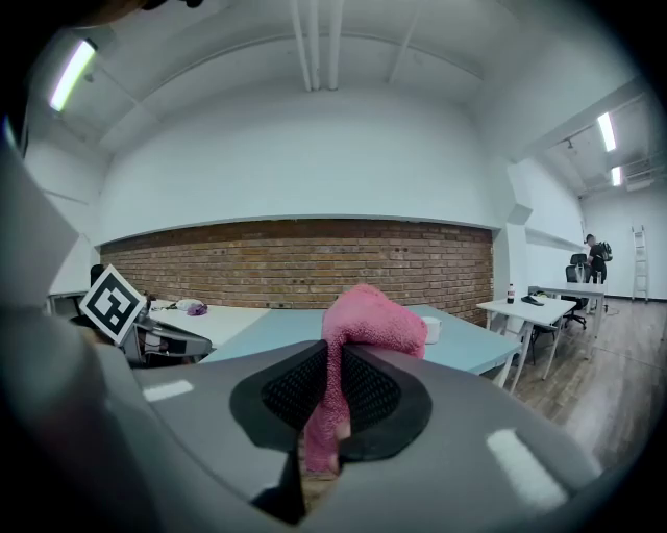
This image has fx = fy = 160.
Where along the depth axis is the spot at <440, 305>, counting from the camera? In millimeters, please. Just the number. 1139
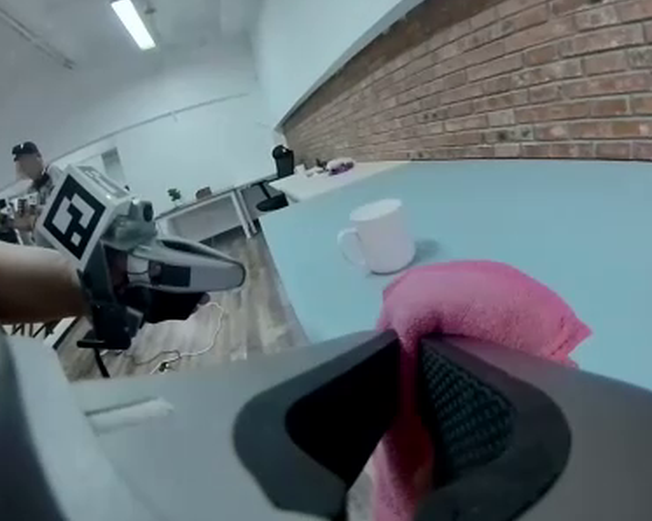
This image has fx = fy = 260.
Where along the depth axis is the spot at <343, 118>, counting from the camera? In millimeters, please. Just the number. 1827
